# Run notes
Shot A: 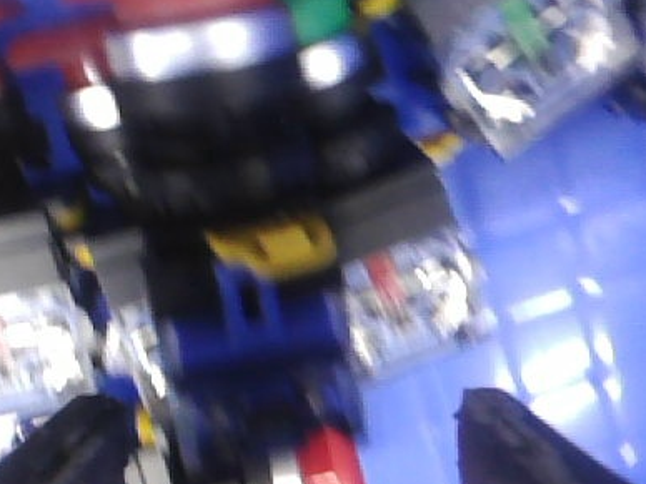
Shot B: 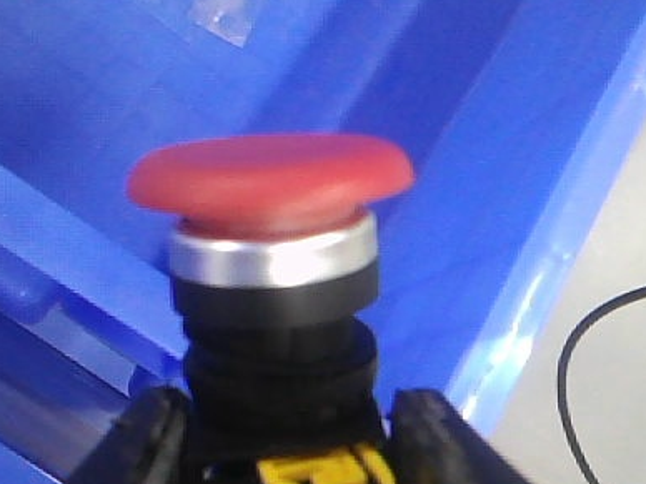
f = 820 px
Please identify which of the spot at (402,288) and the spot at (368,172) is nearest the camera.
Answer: The spot at (368,172)
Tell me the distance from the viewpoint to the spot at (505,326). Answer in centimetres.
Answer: 22.7 centimeters
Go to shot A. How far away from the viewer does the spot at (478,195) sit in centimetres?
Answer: 19.9 centimeters
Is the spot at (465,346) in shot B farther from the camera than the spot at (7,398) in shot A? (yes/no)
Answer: Yes
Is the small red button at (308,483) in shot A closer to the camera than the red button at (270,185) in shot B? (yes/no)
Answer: No
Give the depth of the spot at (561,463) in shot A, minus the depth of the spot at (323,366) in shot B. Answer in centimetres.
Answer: -2.2 centimeters
